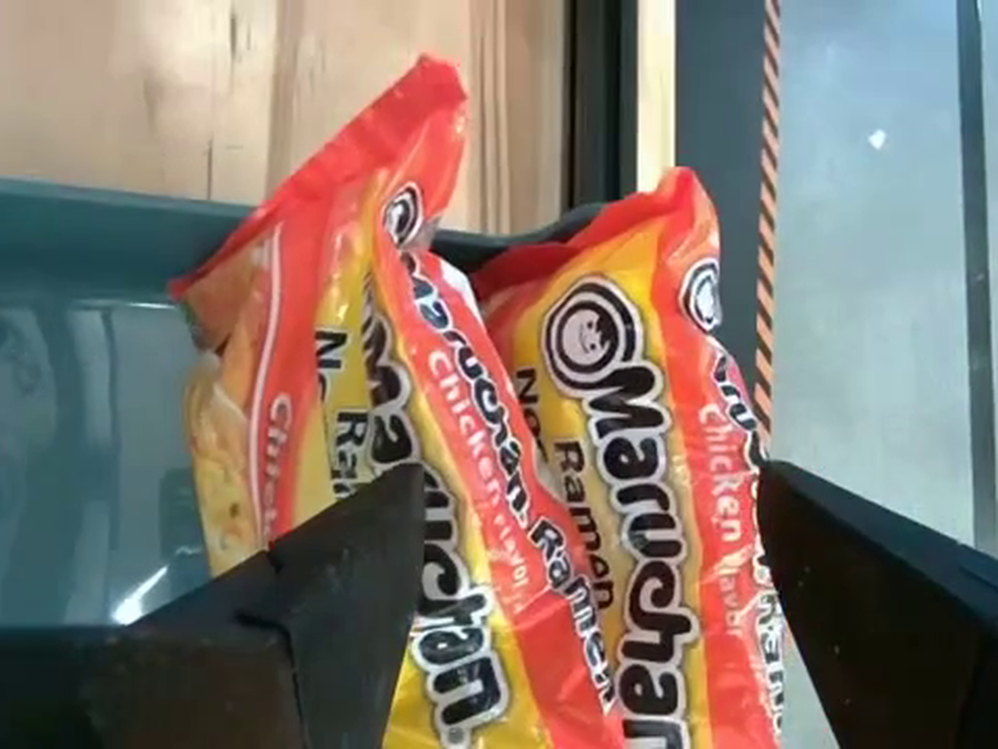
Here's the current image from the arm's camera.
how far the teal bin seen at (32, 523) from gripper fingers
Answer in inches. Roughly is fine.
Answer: Approximately 6 in.
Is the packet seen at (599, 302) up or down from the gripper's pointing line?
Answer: Move up.
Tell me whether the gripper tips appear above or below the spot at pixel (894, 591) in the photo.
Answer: The gripper tips appear above the spot at pixel (894, 591) in the photo.
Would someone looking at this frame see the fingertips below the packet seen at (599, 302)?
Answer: Yes.
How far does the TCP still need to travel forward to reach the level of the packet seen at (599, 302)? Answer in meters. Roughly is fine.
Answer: 0.03 m along the approach axis.
